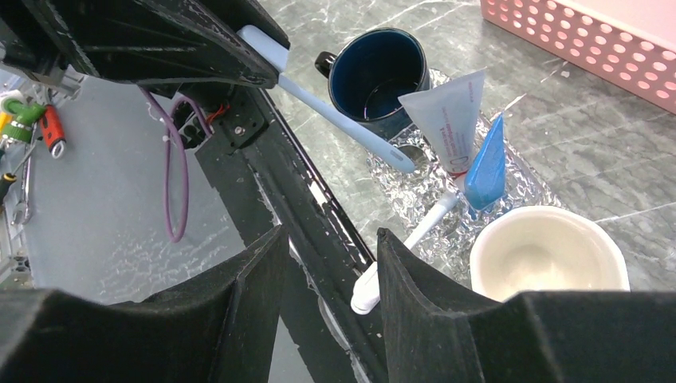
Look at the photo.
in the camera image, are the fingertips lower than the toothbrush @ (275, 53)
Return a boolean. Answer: True.
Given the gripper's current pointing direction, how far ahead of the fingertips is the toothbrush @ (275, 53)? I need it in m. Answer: Something like 0.079 metres.
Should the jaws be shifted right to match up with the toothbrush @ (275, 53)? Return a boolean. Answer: false
